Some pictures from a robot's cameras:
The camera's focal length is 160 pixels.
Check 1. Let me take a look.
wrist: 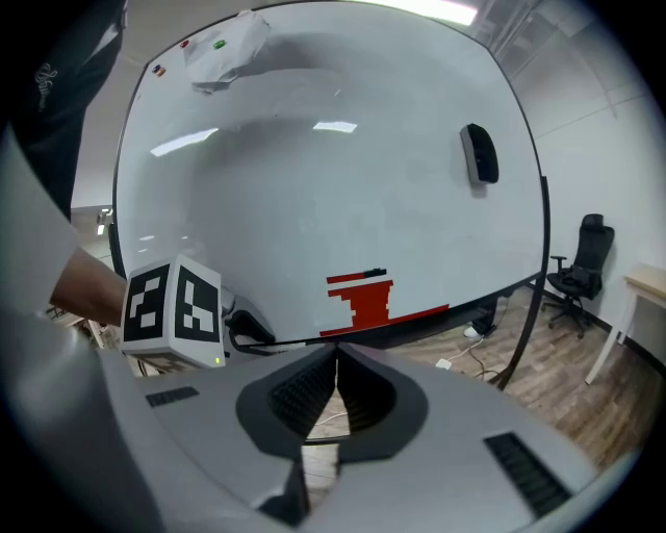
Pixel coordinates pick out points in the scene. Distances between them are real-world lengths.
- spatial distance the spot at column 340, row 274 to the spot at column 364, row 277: 38 mm
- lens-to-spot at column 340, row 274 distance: 238 mm
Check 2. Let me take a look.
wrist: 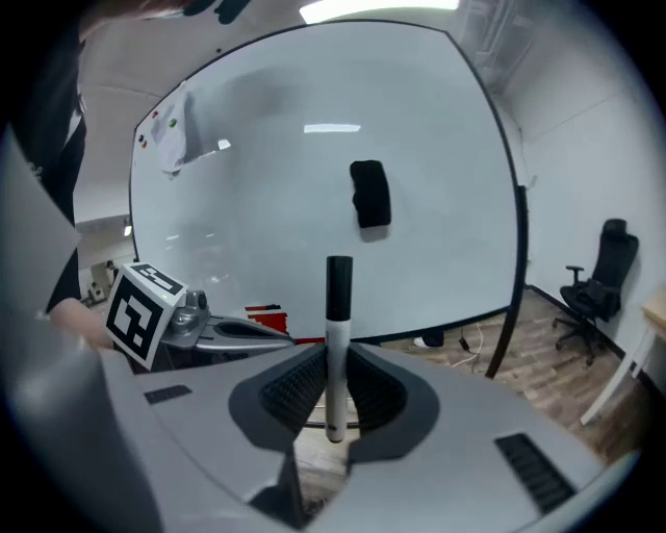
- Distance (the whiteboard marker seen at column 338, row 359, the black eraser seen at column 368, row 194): 240 mm
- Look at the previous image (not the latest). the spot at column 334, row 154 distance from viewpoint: 201 mm
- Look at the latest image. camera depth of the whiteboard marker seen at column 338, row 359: 101 mm
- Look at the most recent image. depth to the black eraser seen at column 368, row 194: 243 mm
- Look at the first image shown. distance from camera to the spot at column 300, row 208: 214 mm
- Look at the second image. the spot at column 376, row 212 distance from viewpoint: 249 mm
